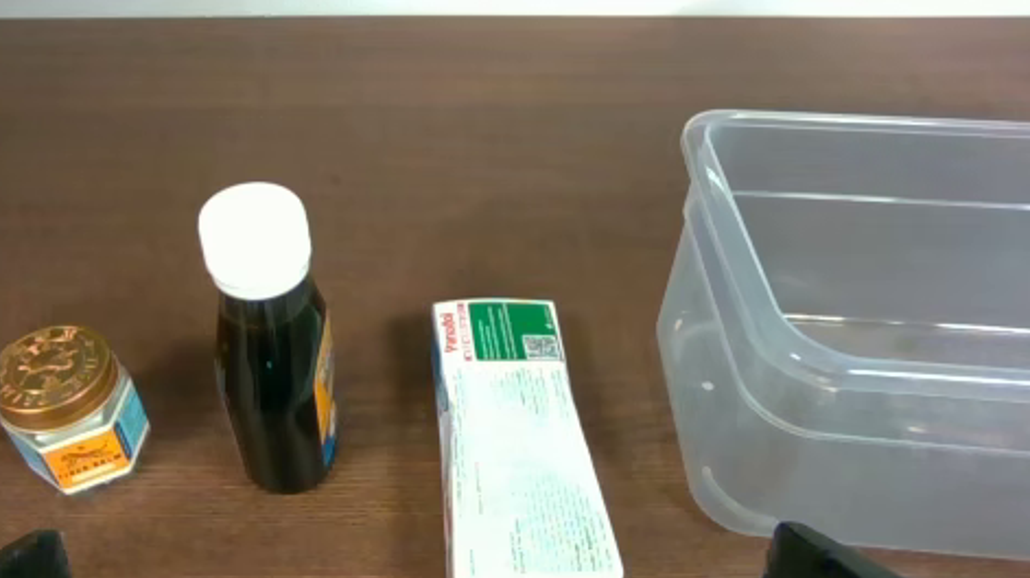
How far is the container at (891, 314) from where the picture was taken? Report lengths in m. 0.323m
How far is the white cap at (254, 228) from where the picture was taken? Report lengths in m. 0.196m
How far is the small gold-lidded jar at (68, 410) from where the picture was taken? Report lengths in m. 0.229m
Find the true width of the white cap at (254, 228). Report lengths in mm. 29mm
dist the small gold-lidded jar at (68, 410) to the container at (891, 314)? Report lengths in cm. 34.4cm
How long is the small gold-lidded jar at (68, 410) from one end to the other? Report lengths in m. 0.058m
